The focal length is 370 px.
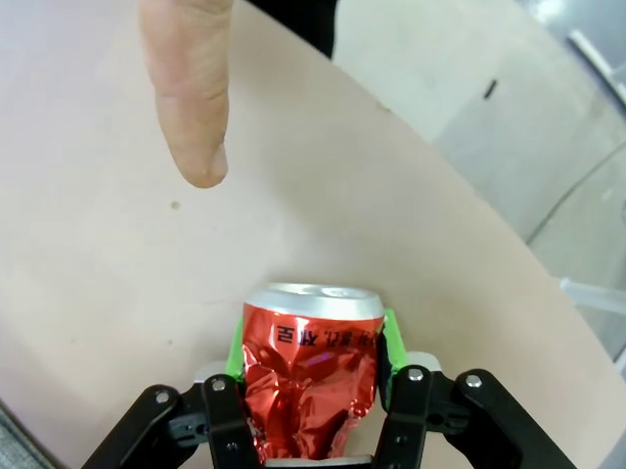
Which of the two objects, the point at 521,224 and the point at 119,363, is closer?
the point at 119,363

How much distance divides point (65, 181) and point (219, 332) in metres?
0.11

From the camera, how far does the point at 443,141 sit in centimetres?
103.7

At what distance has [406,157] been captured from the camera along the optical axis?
0.16m

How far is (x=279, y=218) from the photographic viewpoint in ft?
0.53

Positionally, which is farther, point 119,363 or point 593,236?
point 593,236

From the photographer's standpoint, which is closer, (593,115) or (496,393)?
(496,393)

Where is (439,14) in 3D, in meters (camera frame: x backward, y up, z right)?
(-1.045, 0.728, 0.421)

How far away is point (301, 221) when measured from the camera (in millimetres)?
160

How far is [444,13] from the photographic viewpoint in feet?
3.43

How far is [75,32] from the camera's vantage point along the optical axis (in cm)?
16.0

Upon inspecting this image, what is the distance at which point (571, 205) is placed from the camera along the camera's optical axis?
1042 millimetres

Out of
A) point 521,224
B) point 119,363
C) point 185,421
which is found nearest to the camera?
point 185,421

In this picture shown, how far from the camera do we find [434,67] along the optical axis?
41.00 inches

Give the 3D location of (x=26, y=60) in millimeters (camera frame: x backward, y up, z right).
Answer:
(-159, 105, -171)

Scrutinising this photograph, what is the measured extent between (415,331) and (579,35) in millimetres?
1589

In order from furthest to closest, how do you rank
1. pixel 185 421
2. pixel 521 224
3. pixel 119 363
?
pixel 521 224, pixel 119 363, pixel 185 421

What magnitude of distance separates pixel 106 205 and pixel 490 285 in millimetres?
184

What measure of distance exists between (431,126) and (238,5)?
0.98m

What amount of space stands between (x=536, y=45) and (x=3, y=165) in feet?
4.84

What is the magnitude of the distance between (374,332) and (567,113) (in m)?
1.35

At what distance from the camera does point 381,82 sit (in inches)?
40.92

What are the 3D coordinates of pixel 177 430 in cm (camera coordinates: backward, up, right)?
(-9.0, -5.4, -3.7)
